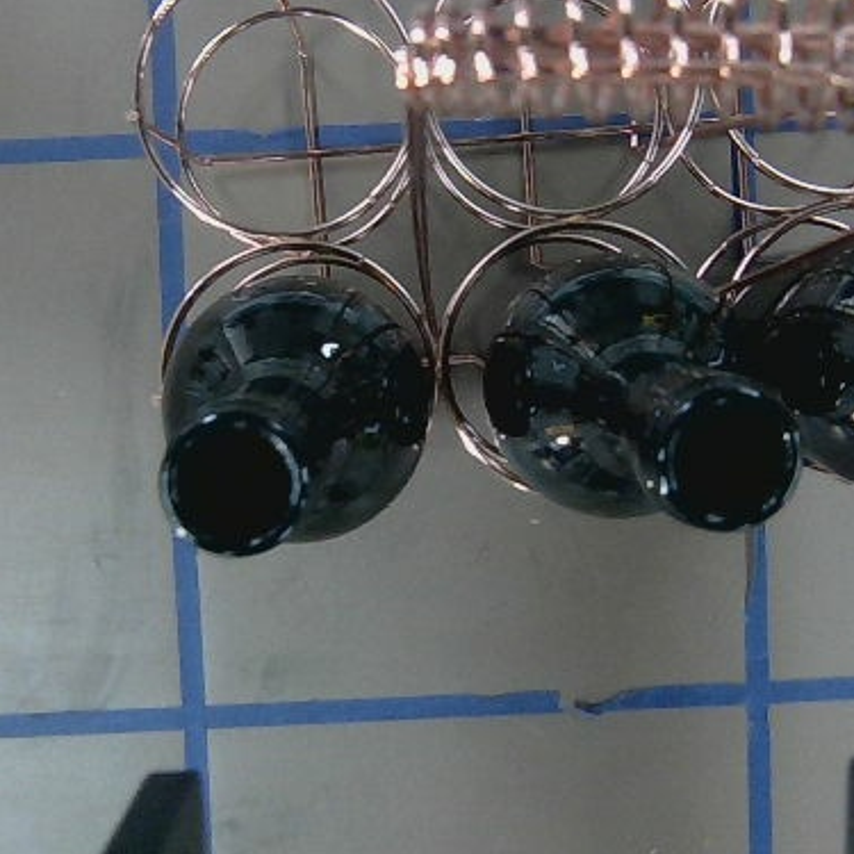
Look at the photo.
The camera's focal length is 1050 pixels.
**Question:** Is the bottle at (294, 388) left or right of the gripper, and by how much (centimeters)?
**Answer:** left: 4.1 centimeters

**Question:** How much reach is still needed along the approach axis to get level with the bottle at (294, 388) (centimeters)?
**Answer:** 5.7 centimeters

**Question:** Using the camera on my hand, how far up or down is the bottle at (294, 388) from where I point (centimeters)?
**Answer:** up: 5.6 centimeters

